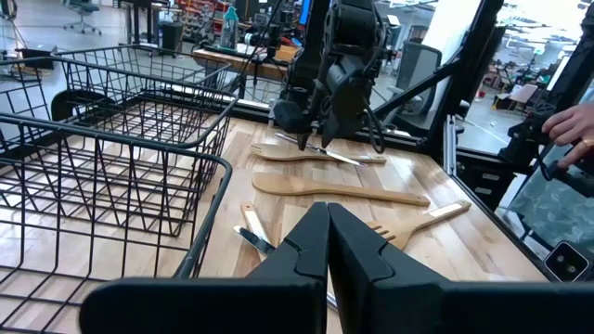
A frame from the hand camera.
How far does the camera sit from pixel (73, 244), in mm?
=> About 298 millimeters
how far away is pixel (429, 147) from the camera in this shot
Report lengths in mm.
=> About 805 millimeters
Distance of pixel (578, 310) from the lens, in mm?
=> About 35 millimeters
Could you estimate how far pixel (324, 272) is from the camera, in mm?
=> About 61 millimeters
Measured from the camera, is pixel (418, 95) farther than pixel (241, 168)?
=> Yes
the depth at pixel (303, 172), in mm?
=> About 563 millimeters
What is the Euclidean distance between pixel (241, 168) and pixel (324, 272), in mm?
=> About 465 millimeters
